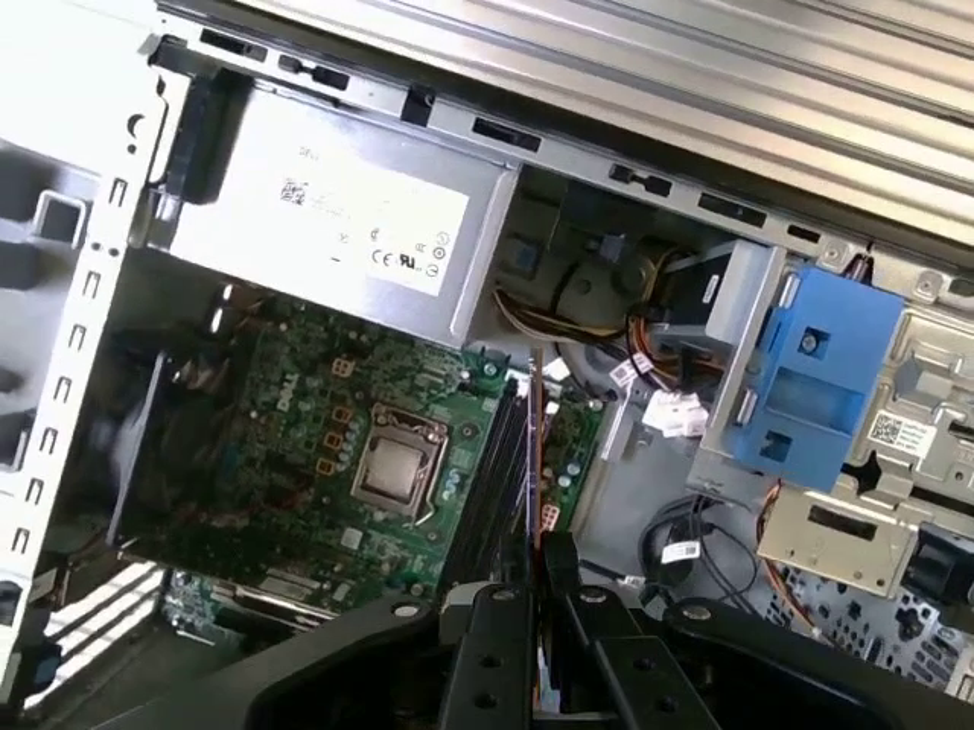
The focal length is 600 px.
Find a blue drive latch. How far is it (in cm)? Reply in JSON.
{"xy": [824, 345], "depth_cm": 23.4}
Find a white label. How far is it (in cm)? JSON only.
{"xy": [904, 434], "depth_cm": 24.2}
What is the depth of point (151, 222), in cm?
24.8
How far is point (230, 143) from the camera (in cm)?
24.5
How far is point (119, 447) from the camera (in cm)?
26.0
